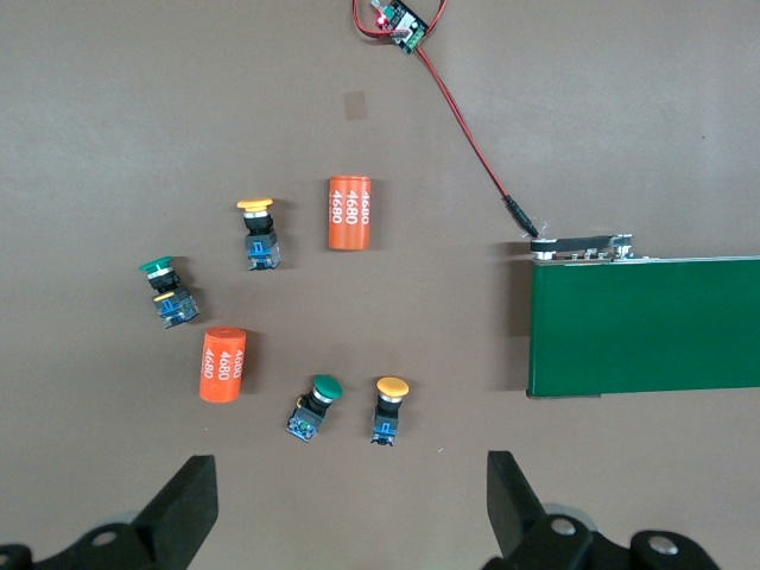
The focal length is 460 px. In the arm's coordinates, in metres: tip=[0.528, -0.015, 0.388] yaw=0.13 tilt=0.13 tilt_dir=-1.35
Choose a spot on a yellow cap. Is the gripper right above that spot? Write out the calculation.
Yellow cap: at (392, 386)
Going straight down, the gripper lands at: (370, 271)
Error right in the picture ≈ 0.023 m
Error up in the picture ≈ -0.133 m
Picture right, in the arm's axes = (cos(yaw), sin(yaw)) = (cos(0.13), sin(0.13)) = (0.992, 0.130)
Picture up, in the arm's axes = (-sin(yaw), cos(yaw)) = (-0.130, 0.992)
Move = error right * picture right + error up * picture up = 0.023 * (0.992, 0.130) + (-0.133) * (-0.130, 0.992) = (0.040, -0.129) m
Target = tip + move = (0.528, -0.015) + (0.040, -0.129) = (0.568, -0.144) m
Length of the move = sqrt(0.040^2 + (-0.129)^2) = 0.135 m
Lined up (within 0.02 m)? 0.135 >= 0.02, so no
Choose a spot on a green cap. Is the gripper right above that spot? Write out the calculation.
Green cap: at (325, 385)
Going straight down, the gripper lands at: (370, 271)
Error right in the picture ≈ -0.058 m
Error up in the picture ≈ -0.132 m
Picture right, in the arm's axes = (cos(yaw), sin(yaw)) = (cos(0.13), sin(0.13)) = (0.992, 0.130)
Picture up, in the arm's axes = (-sin(yaw), cos(yaw)) = (-0.130, 0.992)
Move = error right * picture right + error up * picture up = -0.058 * (0.992, 0.130) + (-0.132) * (-0.130, 0.992) = (-0.040, -0.138) m
Target = tip + move = (0.528, -0.015) + (-0.040, -0.138) = (0.488, -0.153) m
Length of the move = sqrt((-0.040)^2 + (-0.138)^2) = 0.144 m
Lined up (within 0.02 m)? 0.144 >= 0.02, so no
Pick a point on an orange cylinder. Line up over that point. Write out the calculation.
Orange cylinder: at (349, 190)
Going straight down, the gripper lands at: (370, 271)
Error right in the picture ≈ -0.020 m
Error up in the picture ≈ 0.096 m
Picture right, in the arm's axes = (cos(yaw), sin(yaw)) = (cos(0.13), sin(0.13)) = (0.992, 0.130)
Picture up, in the arm's axes = (-sin(yaw), cos(yaw)) = (-0.130, 0.992)
Move = error right * picture right + error up * picture up = -0.020 * (0.992, 0.130) + 0.096 * (-0.130, 0.992) = (-0.032, 0.093) m
Target = tip + move = (0.528, -0.015) + (-0.032, 0.093) = (0.496, 0.078) m
Length of the move = sqrt((-0.032)^2 + 0.093^2) = 0.098 m
Lined up before moving (within 0.02 m)? 0.098 >= 0.02, so no
